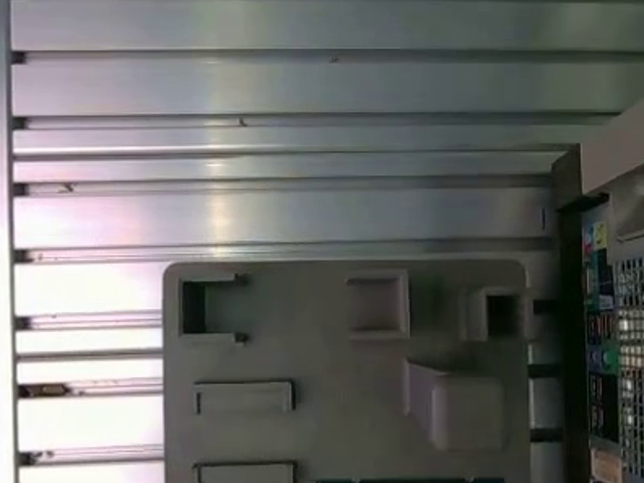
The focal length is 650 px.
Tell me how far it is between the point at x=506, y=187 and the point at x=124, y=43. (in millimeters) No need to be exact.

approx. 249mm

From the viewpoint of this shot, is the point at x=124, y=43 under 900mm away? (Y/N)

Y

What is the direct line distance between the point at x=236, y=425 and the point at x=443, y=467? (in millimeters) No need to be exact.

approx. 125mm

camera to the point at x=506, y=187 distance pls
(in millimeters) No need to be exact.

approx. 400mm

